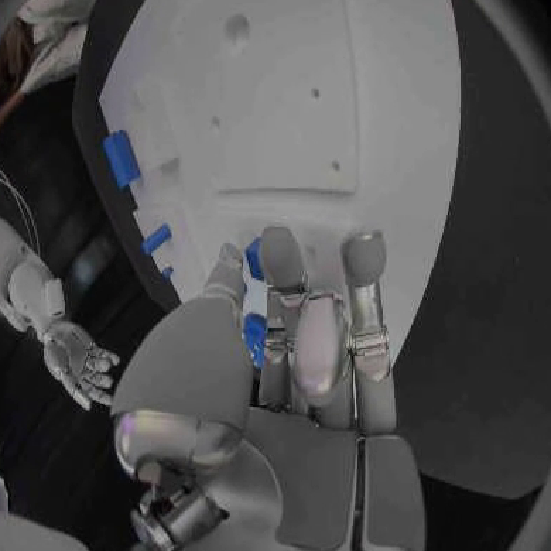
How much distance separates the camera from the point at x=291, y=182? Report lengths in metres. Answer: 0.109 m
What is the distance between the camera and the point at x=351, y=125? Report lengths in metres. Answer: 0.078 m
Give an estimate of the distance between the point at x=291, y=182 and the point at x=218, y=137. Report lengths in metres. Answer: 0.058 m
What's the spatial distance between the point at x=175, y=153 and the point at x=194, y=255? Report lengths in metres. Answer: 0.103 m
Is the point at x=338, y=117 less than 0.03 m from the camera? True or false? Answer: false
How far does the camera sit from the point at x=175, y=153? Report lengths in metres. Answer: 0.151 m
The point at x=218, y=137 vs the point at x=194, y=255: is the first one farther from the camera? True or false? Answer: false
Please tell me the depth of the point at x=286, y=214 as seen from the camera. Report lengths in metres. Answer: 0.125 m
